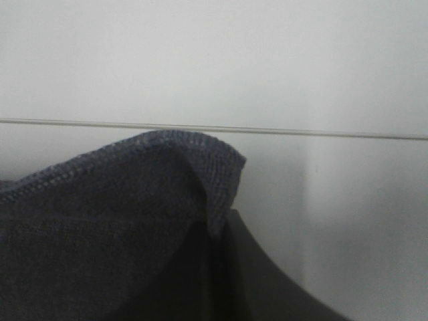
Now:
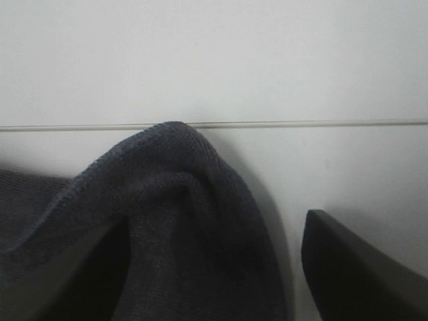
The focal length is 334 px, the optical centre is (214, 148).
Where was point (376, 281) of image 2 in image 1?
on the gripper
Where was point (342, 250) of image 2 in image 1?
on the gripper
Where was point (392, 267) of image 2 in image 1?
on the gripper
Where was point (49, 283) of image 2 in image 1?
on the gripper
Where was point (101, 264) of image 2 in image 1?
on the gripper
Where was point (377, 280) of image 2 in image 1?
on the gripper
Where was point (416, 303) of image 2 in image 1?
on the gripper
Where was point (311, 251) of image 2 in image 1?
on the gripper
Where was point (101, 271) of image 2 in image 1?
on the gripper
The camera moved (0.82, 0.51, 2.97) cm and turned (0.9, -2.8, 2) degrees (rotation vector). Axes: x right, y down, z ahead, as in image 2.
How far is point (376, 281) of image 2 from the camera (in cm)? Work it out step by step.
In image 1: it moves with the camera, so can't triangulate
Depth ≈ 7.4 cm
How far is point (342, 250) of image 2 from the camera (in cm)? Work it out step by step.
In image 1: it moves with the camera, so can't triangulate
Depth ≈ 9.0 cm
